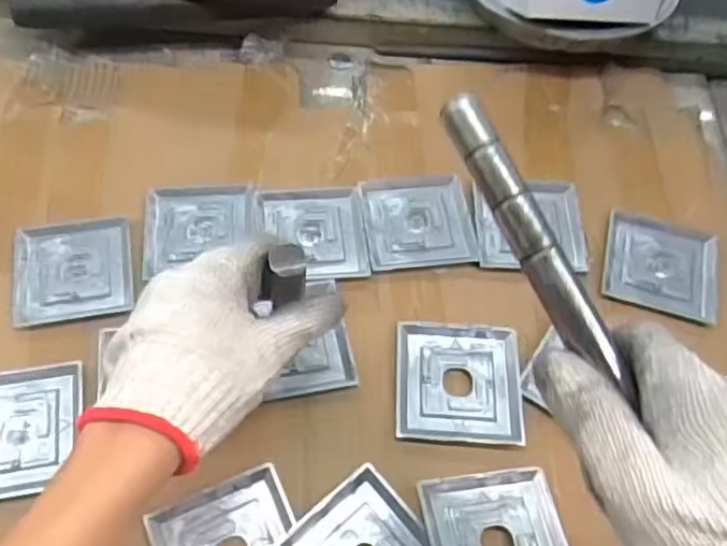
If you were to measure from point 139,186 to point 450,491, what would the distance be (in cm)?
35.1

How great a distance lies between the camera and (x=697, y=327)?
549mm

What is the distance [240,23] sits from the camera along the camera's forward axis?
0.643m

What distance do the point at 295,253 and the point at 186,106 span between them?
10.92 inches

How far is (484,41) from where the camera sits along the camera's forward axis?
2.212 feet

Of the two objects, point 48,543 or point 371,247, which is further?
point 371,247

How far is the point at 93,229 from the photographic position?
1.753ft

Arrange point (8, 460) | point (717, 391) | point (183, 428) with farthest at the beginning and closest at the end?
point (8, 460) → point (183, 428) → point (717, 391)

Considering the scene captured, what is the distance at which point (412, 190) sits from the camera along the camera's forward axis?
581 millimetres

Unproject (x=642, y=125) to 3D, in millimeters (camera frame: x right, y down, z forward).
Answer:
(266, -141, 655)

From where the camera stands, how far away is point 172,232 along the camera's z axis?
540 millimetres

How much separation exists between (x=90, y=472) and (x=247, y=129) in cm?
37.0

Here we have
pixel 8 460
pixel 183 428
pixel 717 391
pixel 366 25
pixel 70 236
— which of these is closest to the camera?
pixel 717 391

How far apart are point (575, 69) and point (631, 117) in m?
0.073

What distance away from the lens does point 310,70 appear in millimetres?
655

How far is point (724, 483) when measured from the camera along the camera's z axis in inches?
9.68

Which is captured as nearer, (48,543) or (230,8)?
(48,543)

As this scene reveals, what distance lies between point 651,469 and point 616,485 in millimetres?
14

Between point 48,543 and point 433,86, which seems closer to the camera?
point 48,543

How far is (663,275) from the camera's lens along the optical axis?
565 mm

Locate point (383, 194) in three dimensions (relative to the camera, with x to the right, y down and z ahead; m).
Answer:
(0.017, -0.069, 0.579)

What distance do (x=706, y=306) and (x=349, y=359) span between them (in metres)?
0.290

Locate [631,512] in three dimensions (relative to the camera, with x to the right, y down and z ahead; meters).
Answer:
(0.099, 0.089, 0.254)
